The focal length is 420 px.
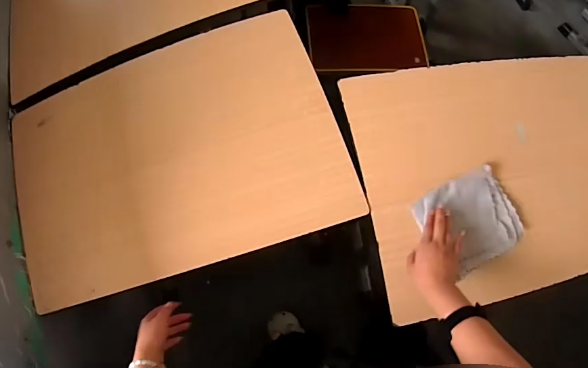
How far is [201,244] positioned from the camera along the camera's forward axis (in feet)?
2.235

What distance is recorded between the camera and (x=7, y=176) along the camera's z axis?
72.2cm

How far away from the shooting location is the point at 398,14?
114.0cm

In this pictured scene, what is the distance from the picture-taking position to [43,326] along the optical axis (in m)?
0.672

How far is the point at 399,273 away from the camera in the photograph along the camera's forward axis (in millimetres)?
650

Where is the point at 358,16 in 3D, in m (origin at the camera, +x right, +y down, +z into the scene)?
(0.196, -0.488, 1.137)

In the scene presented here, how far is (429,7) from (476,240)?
1005 mm

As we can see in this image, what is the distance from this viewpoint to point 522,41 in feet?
5.317

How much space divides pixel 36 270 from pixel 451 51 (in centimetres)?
171.9

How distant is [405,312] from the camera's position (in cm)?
62.5

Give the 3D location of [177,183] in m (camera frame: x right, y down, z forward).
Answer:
(-0.202, -0.003, 0.706)

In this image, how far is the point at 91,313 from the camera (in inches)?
43.24

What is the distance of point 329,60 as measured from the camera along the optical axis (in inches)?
42.68

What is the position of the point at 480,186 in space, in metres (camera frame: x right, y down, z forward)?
(0.332, -0.003, 0.690)
